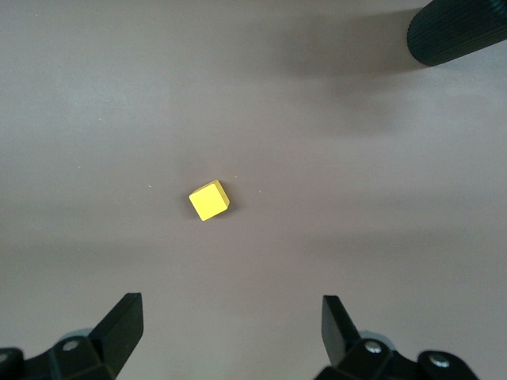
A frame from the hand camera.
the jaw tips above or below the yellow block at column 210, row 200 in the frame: below
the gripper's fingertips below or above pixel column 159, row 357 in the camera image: above
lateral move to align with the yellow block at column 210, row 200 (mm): 61 to the left
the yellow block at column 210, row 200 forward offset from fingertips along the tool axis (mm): 348
